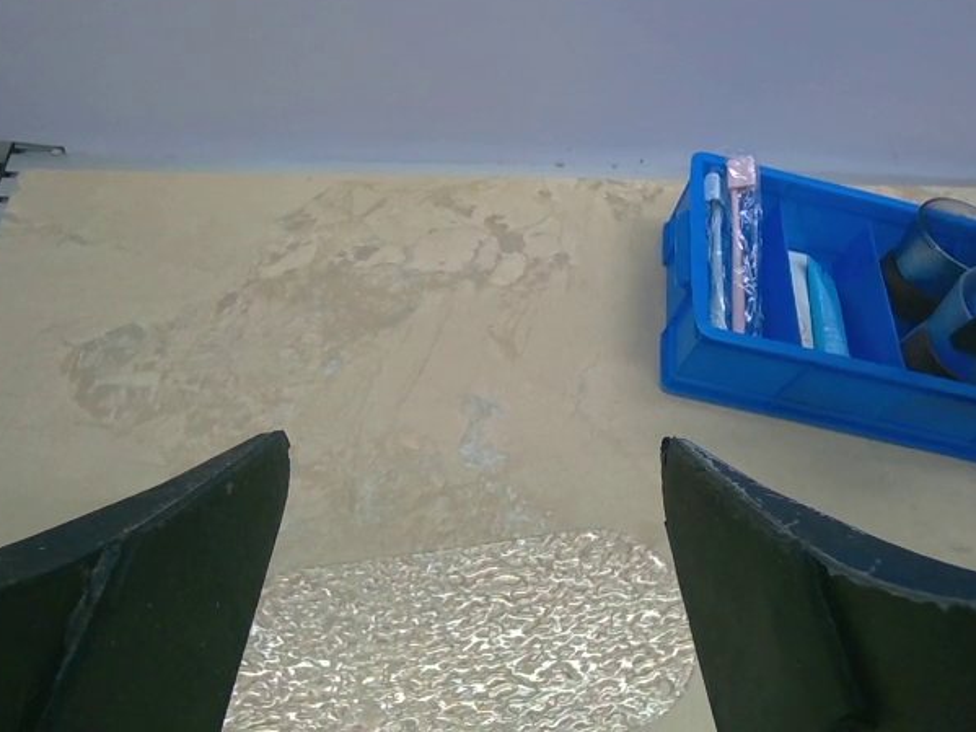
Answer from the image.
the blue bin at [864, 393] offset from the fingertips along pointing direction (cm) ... 19.8
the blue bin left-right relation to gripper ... right
